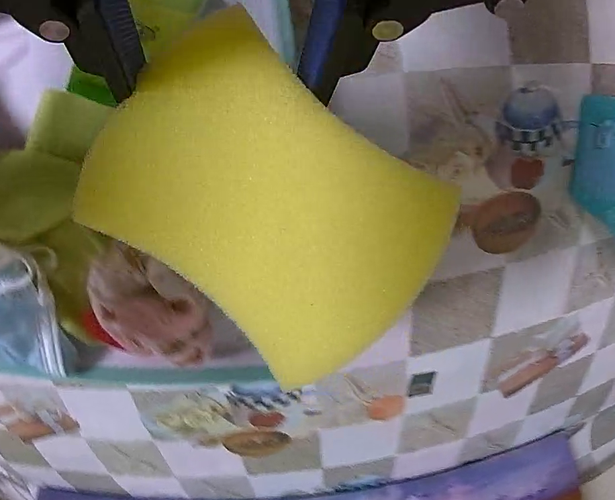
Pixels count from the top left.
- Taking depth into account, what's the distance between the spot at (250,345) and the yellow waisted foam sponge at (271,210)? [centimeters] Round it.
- Just about 15 cm.
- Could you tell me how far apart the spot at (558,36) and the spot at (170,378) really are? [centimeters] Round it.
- My estimate is 30 cm.
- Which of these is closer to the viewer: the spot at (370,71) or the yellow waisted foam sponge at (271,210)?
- Closer: the yellow waisted foam sponge at (271,210)
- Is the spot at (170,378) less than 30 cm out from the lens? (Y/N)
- Y
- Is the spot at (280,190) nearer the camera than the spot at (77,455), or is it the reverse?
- Looks like the spot at (280,190).
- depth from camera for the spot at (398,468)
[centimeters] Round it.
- About 35 cm from the camera.
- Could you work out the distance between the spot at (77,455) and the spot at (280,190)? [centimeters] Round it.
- It comes to 36 cm.
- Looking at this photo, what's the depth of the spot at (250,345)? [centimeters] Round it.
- About 24 cm.
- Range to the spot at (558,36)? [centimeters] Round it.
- Looks like 18 cm.
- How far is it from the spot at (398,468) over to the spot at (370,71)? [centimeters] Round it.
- Just about 34 cm.
